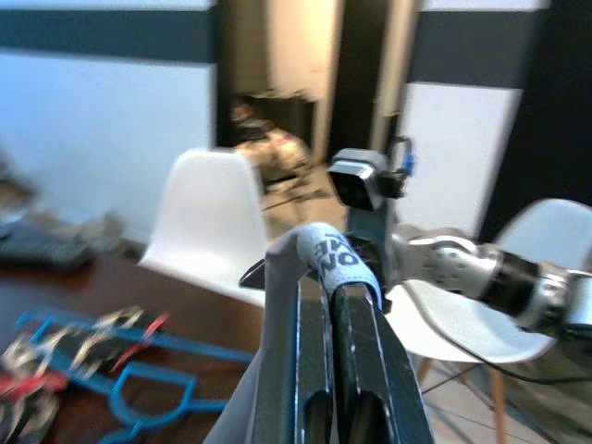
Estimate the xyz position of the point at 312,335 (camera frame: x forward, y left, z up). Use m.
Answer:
(0.074, -0.003, -0.023)

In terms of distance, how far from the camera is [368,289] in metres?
0.089

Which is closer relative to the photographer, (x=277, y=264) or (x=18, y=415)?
(x=277, y=264)

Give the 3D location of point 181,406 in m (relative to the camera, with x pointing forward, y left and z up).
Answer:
(0.394, 0.124, -0.203)

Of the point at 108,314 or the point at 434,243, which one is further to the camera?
the point at 108,314

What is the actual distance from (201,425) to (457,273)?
0.991ft

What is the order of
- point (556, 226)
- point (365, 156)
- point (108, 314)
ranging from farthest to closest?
point (556, 226) → point (108, 314) → point (365, 156)

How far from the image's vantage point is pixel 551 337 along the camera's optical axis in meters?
0.330

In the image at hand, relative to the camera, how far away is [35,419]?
0.365 meters

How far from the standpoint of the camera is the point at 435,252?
340 mm

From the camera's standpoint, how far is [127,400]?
16.02 inches

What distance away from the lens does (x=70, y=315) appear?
53.1cm

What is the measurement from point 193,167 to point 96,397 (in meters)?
0.912

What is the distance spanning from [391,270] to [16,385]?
387 mm

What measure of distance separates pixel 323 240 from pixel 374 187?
186 millimetres

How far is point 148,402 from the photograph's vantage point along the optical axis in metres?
0.407

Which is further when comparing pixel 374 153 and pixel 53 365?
pixel 53 365

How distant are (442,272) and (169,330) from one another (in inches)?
14.80

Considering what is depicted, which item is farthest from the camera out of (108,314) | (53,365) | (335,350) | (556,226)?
(556,226)

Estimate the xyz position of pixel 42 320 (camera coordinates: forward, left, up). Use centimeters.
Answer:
(46.9, 32.5, -13.2)

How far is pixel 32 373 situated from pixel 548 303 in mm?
506

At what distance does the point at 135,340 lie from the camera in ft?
1.509

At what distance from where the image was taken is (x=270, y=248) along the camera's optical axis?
0.450ft
